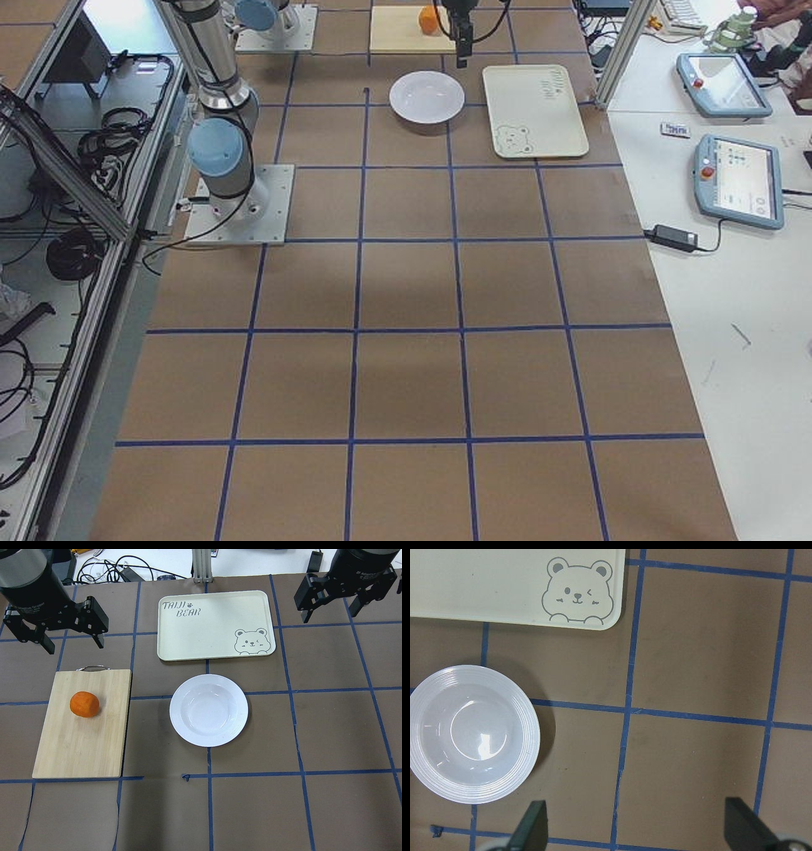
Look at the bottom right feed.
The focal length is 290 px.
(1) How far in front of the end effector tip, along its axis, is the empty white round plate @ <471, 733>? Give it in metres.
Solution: roughly 0.327m
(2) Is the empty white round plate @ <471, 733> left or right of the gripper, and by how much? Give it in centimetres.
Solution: left by 24.9cm
